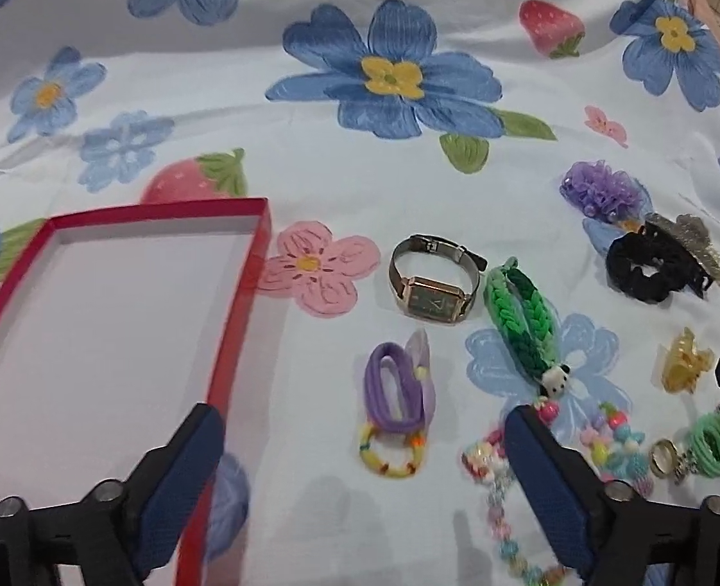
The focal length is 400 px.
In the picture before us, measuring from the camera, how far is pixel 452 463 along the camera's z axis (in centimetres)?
17.2

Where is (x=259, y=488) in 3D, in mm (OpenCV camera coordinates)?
(-46, 88, 160)

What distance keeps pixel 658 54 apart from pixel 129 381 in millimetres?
795

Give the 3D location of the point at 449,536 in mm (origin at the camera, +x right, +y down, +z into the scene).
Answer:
(39, 107, 147)

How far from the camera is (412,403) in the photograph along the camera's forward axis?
0.181 metres

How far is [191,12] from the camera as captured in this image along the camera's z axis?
34.7 centimetres

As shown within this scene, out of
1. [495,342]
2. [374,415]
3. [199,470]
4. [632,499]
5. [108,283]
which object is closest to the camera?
[632,499]

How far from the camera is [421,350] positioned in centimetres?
20.7

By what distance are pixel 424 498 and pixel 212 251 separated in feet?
0.679

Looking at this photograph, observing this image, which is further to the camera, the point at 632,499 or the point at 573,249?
the point at 573,249

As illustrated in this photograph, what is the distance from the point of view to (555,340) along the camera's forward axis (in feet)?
0.723

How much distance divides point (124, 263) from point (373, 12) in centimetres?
41.5

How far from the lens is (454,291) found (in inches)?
8.73

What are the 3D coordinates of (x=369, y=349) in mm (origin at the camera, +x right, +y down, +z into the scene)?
(5, 30, 215)

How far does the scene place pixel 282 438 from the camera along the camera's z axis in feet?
0.584

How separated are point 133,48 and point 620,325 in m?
0.564

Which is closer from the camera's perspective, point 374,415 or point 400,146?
point 374,415

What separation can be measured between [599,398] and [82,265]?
372mm

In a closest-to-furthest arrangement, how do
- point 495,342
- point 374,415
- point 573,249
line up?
point 374,415
point 495,342
point 573,249

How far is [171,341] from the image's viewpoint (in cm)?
21.4

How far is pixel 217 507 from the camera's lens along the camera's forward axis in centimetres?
15.1

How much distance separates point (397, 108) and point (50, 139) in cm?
39.1
